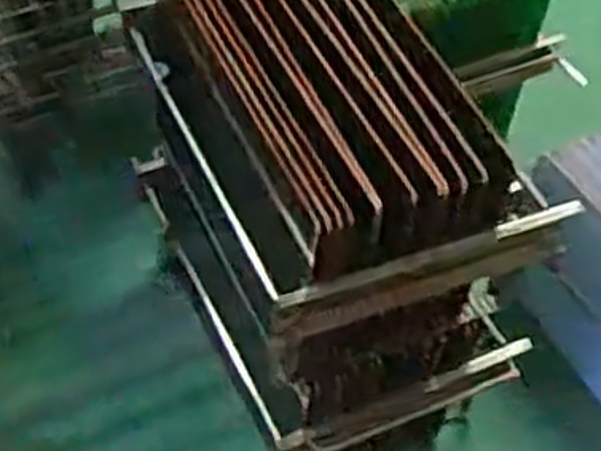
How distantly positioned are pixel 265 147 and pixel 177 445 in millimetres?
552

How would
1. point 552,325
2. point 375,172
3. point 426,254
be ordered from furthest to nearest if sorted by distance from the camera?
point 552,325
point 375,172
point 426,254

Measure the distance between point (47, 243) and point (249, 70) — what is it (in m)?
0.564

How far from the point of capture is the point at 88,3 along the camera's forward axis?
5.649 feet

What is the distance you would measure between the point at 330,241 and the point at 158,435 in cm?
61.6

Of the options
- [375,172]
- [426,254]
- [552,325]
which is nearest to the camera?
[426,254]

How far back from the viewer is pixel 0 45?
1665 mm

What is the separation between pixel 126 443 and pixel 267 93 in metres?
0.648

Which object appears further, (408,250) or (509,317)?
(509,317)

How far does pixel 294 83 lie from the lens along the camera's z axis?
1496mm

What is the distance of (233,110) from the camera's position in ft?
4.957

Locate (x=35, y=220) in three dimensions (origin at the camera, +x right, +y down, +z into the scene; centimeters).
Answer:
(-47.8, -0.8, 185.8)

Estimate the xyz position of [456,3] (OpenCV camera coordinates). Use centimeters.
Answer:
(26.5, -37.7, 179.3)

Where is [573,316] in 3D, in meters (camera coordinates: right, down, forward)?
(0.434, 0.145, 1.720)

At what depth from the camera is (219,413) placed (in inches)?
68.27

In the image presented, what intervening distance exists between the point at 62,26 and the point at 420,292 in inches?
31.82

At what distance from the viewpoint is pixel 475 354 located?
1566mm

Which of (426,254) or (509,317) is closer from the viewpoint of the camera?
(426,254)

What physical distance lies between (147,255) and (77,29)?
41.1cm

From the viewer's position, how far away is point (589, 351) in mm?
1713

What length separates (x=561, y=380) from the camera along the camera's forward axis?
1.759 m

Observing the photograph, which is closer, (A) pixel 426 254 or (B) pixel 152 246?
(A) pixel 426 254

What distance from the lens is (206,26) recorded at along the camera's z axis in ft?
5.013
